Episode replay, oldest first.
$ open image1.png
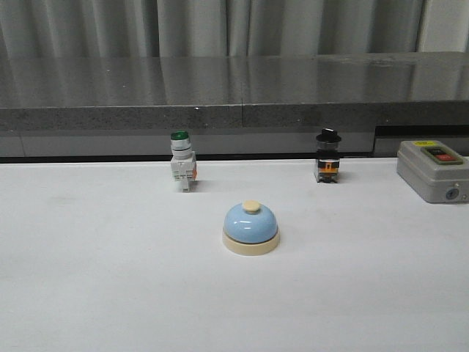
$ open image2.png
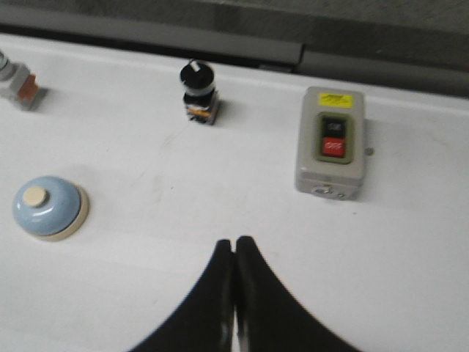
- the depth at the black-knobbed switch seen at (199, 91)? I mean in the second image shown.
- 0.320 m
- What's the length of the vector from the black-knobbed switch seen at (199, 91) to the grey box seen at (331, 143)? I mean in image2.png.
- 0.125 m
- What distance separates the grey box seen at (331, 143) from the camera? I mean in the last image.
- 0.309 m
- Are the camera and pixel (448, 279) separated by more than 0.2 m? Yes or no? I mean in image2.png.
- Yes
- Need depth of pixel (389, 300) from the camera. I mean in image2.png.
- 0.294 m
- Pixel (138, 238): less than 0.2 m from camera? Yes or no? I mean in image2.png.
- No
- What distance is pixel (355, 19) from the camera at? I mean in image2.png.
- 0.312 m
